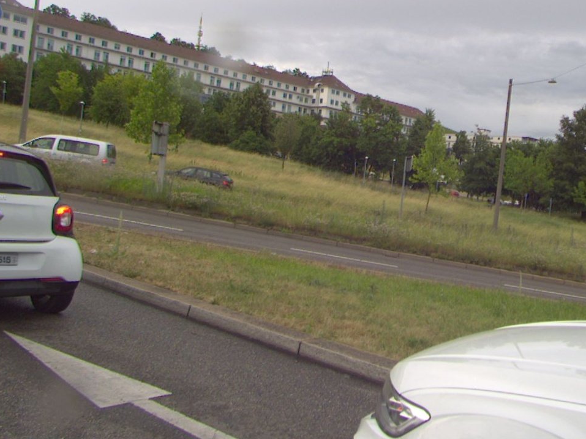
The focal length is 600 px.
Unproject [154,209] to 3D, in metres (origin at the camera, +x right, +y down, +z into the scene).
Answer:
(-4.52, -0.35, 21.66)

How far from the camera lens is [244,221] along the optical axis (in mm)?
21402

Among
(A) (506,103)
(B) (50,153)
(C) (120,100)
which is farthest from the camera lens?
(C) (120,100)

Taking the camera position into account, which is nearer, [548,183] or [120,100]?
[548,183]

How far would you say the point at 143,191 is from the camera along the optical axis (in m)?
22.5

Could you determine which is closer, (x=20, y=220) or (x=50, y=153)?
(x=20, y=220)

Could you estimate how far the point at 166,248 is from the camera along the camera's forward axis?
39.1 ft

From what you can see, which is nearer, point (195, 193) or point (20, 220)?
point (20, 220)

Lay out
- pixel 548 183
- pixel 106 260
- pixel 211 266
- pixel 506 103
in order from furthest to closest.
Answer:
pixel 548 183, pixel 506 103, pixel 211 266, pixel 106 260

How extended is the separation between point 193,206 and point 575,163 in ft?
205

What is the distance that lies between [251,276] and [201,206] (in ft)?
41.4

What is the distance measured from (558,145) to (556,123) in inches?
110

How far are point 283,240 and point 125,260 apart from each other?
10.2 m

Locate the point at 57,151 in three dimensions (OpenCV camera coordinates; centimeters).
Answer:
(-1045, -303, 2999)

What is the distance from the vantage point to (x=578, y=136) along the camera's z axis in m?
70.0

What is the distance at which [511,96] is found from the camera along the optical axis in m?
40.3

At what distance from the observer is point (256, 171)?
56030 mm

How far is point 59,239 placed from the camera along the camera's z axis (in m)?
5.98

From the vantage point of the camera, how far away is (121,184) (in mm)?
22659

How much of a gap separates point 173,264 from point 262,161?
7129cm

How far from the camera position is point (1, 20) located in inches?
548

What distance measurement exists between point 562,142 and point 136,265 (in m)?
73.2

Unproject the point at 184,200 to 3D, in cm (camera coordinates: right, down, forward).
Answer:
(-357, -65, 2176)
